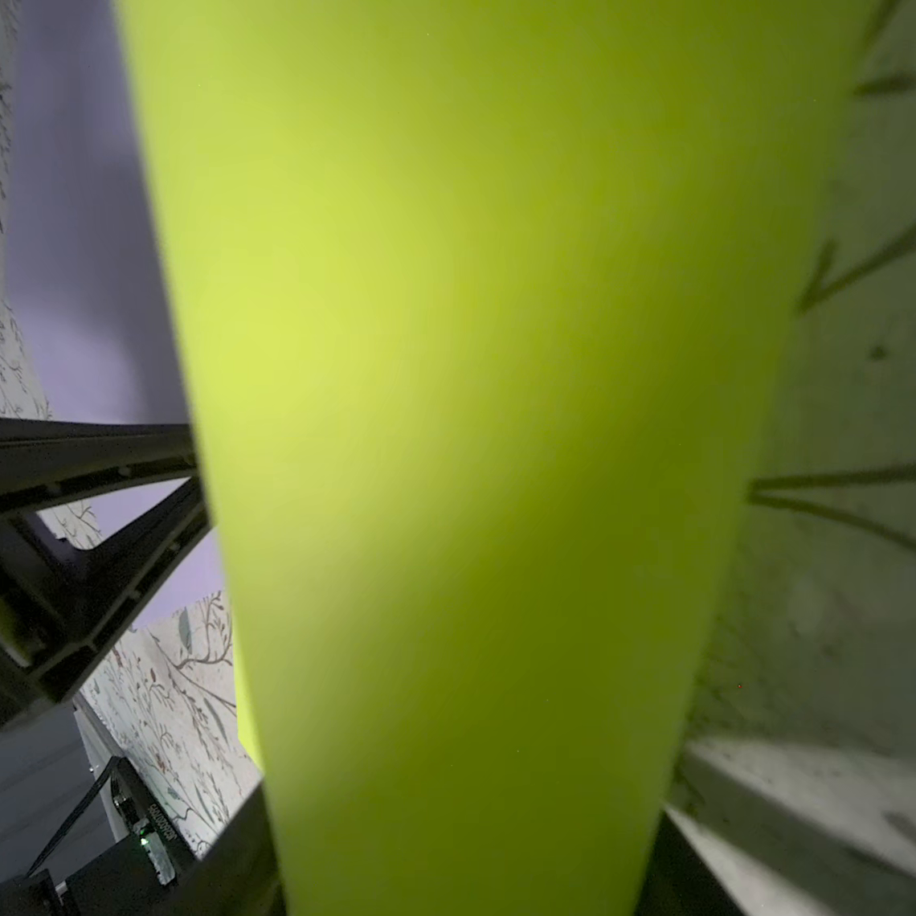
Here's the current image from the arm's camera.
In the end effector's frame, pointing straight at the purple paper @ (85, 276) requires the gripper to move up.
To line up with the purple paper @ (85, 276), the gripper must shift left.
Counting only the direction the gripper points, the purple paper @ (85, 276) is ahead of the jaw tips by 166 mm.
